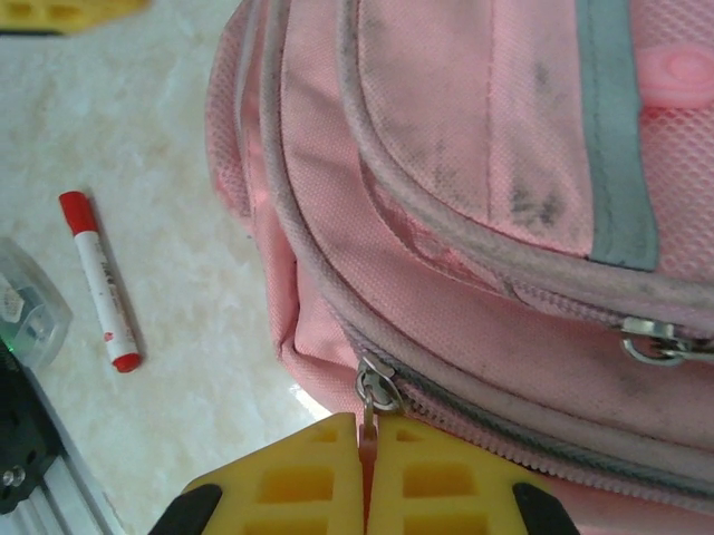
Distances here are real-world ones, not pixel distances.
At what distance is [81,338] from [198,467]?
136 mm

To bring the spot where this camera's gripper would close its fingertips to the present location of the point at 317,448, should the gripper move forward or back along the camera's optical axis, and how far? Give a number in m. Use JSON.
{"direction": "back", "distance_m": 0.019}

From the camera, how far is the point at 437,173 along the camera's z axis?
0.075 metres

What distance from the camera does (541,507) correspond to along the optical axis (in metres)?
0.058

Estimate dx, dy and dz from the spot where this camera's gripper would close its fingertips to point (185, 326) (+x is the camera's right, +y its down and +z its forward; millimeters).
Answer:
(-108, -2, 181)

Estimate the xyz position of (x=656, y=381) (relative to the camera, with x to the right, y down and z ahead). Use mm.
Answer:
(48, 18, 69)

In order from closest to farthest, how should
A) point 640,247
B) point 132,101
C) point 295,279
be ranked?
point 640,247
point 295,279
point 132,101

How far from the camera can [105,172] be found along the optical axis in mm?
327

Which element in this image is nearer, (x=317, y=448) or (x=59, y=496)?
(x=317, y=448)

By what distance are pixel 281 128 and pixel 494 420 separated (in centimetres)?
7.1

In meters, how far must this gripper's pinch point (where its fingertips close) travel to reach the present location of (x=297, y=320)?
0.038

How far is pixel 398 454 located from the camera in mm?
72

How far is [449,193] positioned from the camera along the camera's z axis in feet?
0.243

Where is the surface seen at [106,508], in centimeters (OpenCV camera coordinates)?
(-16.1, 15.2, 27.9)

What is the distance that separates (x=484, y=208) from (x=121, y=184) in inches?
12.51

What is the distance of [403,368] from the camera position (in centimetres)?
8.0

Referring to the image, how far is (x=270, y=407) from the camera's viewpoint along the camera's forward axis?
0.793 ft

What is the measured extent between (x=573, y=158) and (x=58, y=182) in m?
0.396

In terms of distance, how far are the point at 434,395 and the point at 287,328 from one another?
0.173 ft

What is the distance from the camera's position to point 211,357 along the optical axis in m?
0.263

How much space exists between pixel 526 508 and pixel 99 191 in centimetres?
35.7

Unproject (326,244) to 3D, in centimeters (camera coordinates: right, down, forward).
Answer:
(-0.6, -0.5, 8.6)

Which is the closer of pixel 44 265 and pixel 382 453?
pixel 382 453

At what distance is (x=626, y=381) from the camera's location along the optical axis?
0.070 m

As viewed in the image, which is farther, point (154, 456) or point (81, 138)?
point (81, 138)

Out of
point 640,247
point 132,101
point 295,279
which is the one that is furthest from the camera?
point 132,101

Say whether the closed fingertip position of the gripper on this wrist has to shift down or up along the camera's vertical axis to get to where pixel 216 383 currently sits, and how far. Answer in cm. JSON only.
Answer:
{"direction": "down", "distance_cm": 3.1}
